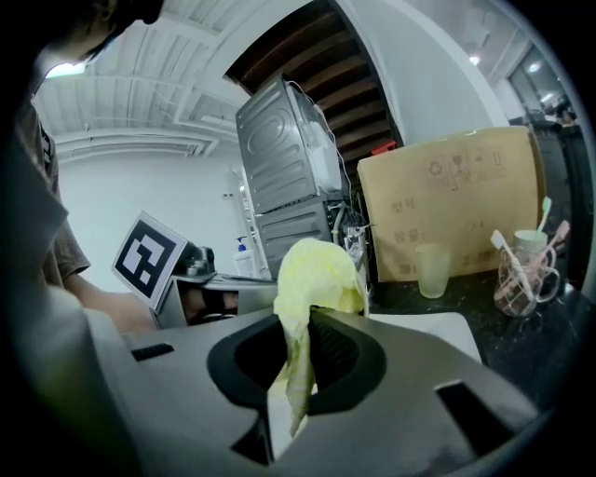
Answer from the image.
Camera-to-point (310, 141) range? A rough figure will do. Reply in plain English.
From where the picture was taken, point (310, 141) is about 66 cm away.
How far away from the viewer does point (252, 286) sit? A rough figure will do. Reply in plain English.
Point (252, 286) has a depth from the camera of 13 cm.
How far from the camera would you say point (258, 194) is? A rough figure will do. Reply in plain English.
Point (258, 194) appears at a camera distance of 85 cm.
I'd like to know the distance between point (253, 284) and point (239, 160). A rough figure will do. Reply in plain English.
The actual distance between point (253, 284) and point (239, 160) is close to 297 cm.
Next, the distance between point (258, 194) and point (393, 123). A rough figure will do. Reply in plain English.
Between point (258, 194) and point (393, 123), the distance is 182 cm.
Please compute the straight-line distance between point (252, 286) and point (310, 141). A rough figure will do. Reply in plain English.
The distance of point (252, 286) from point (310, 141) is about 77 cm.
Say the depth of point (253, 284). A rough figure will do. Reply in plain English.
The distance from the camera to point (253, 284) comes out to 14 cm.
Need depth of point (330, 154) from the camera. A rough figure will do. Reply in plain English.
Measured from the camera, point (330, 154) is 73 cm away.
